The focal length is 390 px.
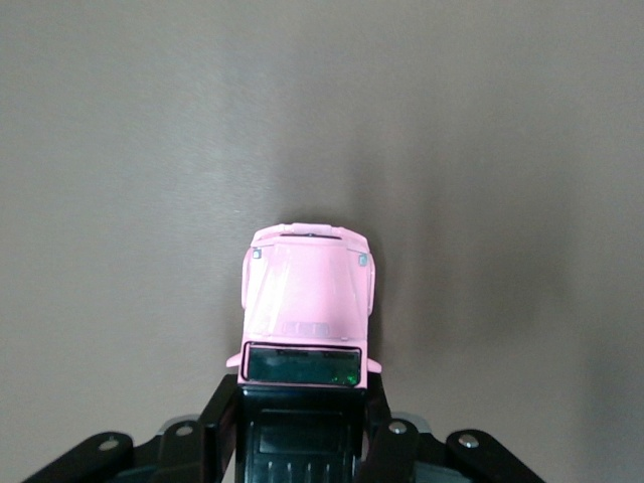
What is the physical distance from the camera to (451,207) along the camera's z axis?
17.8 cm

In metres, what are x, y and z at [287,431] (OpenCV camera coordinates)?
(-0.012, 0.061, 0.128)

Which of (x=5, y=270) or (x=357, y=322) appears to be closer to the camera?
(x=357, y=322)

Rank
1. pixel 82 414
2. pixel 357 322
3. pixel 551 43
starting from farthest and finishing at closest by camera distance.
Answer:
pixel 82 414, pixel 551 43, pixel 357 322

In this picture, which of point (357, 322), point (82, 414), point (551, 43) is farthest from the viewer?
point (82, 414)

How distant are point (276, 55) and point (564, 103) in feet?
0.43

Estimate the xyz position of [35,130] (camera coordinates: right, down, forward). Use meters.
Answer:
(-0.133, -0.053, 0.178)

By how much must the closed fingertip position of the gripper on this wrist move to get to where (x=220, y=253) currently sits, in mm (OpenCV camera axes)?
(-38, -59, 19)

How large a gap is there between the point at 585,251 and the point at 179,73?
0.20 metres

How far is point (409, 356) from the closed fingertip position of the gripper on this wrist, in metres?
0.06

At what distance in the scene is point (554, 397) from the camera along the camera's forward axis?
187 mm

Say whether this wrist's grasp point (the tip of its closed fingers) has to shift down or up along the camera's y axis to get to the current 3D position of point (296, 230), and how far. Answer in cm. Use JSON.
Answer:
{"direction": "up", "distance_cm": 6.8}

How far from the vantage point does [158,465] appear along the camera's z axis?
3.63 inches

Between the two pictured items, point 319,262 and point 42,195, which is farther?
point 42,195

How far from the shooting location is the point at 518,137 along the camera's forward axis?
175 millimetres

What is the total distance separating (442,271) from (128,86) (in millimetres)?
167

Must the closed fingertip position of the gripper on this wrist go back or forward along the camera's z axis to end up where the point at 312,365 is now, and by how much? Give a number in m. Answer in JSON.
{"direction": "back", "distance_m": 0.032}

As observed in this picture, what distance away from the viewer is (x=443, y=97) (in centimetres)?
17.3

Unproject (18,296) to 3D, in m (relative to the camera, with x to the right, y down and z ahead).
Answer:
(-0.148, 0.024, 0.187)

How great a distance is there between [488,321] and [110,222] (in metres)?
0.18

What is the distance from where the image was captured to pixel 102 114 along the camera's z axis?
0.18 m

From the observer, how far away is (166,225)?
0.597 ft

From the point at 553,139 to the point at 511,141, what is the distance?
0.02 metres

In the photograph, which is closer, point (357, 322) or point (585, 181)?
point (357, 322)

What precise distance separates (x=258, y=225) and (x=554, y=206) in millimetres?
137

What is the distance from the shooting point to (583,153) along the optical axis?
0.17 meters

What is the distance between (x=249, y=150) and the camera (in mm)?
178
